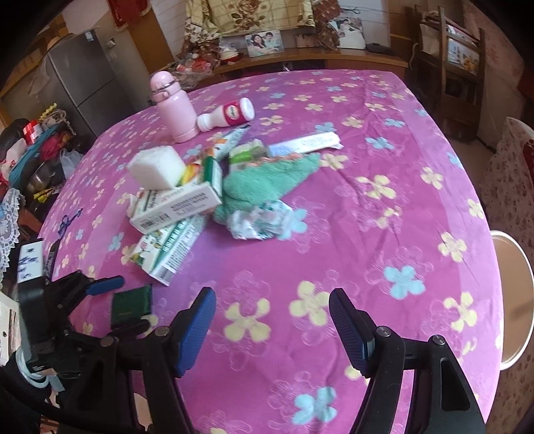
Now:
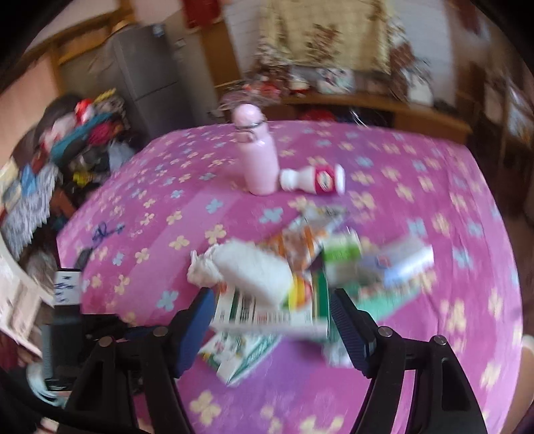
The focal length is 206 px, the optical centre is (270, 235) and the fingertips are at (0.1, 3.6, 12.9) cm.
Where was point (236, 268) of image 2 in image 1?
[138, 163]
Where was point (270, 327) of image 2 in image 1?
[169, 200]
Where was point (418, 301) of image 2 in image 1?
[328, 176]
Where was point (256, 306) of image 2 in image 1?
[161, 194]
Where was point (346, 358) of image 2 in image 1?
[246, 223]
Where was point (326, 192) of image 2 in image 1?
[236, 120]
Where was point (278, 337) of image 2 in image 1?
[189, 223]
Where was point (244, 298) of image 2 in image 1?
[154, 193]
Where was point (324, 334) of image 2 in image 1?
[211, 193]
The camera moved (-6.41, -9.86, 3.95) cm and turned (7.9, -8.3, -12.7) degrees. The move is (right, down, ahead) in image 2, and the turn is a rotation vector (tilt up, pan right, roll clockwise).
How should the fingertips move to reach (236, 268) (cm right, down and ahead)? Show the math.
In image 1: (138, 163)
Lens distortion: too large to triangulate
Depth ≈ 15.3 cm
Right of the camera = (x - centre x) · depth / focal length = (236 - 270) · 15.3 / 206 = -2.5 cm
Down from the camera = (y - centre y) · depth / focal length = (268 - 235) · 15.3 / 206 = 2.5 cm
From the fingertips = (right, down, depth) - fingertips = (-2.5, 2.5, 15.3) - (0.1, 3.6, 12.9) = (-2.6, -1.1, 2.4) cm
If I closed now, would that point be between the fingertips? no
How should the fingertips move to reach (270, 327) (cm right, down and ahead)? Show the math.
In image 1: (169, 200)
Lens distortion: too large to triangulate
Depth ≈ 15.4 cm
Right of the camera ≈ 0.0 cm
Down from the camera ≈ 7.4 cm
From the fingertips = (right, down, depth) - fingertips = (0.0, 7.4, 15.4) - (0.1, 3.6, 12.9) = (-0.1, 3.8, 2.5) cm
If I closed now, would that point be between the fingertips? no
